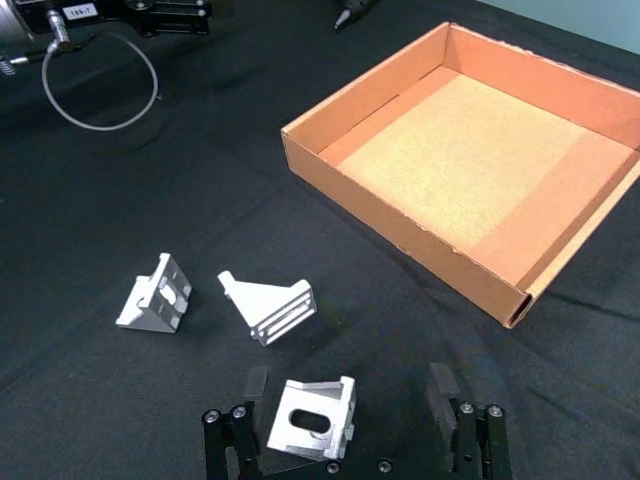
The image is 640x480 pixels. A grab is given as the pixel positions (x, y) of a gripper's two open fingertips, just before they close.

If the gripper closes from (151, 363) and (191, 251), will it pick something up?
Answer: Yes

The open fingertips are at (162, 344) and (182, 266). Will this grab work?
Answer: Yes

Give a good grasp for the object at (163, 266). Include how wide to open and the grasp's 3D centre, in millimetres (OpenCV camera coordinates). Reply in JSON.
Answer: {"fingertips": [[130, 347], [195, 264]], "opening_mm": 63, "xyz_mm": [-96, 39, 245]}

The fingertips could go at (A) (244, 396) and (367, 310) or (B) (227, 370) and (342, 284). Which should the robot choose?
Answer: B

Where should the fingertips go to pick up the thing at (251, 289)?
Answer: [[243, 269], [294, 346]]

